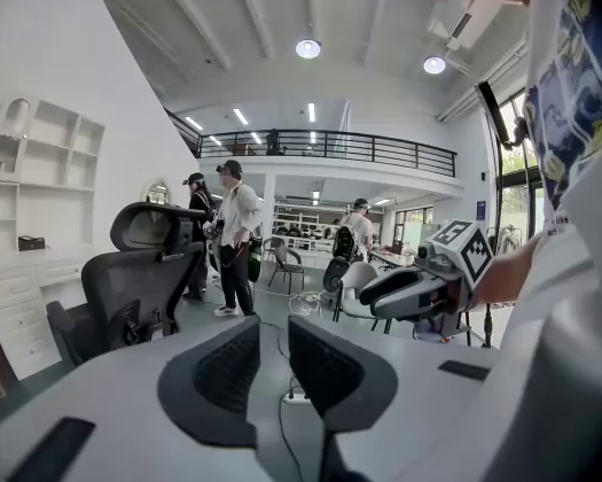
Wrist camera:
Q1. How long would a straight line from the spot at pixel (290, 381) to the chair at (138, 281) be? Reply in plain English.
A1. Straight-line distance, the spot at pixel (290, 381) to the chair at (138, 281): 1.21 m.

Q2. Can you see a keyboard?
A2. No.

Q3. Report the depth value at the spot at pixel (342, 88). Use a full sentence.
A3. The scene depth at the spot at pixel (342, 88) is 4.41 m.

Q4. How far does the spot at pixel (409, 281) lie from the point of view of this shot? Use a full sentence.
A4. Seen from the camera, the spot at pixel (409, 281) lies at a depth of 0.26 m.

